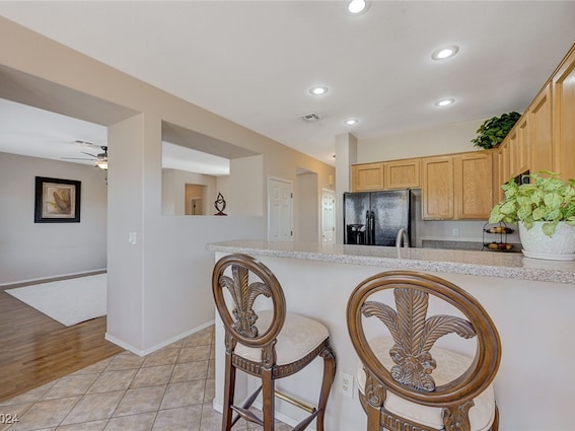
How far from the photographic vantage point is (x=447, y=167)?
360cm

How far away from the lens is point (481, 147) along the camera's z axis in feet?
11.6

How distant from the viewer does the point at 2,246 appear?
492 centimetres

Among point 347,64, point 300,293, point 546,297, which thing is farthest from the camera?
point 347,64

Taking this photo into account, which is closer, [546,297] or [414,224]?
[546,297]

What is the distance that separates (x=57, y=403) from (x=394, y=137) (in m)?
4.75

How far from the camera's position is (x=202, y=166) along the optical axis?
6789mm

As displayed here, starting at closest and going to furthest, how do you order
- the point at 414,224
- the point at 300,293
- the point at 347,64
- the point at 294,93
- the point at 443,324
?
the point at 443,324 < the point at 300,293 < the point at 347,64 < the point at 294,93 < the point at 414,224

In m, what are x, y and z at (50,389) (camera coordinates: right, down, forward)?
(-1.76, 1.29, 1.96)

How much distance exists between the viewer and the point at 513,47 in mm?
2009

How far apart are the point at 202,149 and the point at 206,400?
303cm

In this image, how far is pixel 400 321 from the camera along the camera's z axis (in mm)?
786

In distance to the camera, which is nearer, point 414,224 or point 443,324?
point 443,324

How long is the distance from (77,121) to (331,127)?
3.39 m

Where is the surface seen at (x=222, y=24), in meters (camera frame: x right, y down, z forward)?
(-0.43, -1.27, 1.77)

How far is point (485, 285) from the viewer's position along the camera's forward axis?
43.9 inches

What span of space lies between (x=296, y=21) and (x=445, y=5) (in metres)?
0.91

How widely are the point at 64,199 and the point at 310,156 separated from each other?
210 inches

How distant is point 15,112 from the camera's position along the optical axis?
10.5 ft

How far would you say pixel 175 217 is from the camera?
2.83 metres

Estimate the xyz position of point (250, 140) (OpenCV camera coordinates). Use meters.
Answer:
(-0.53, -1.08, 3.84)

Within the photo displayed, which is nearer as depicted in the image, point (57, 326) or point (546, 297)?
point (546, 297)

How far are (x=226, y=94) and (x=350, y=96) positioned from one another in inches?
51.3
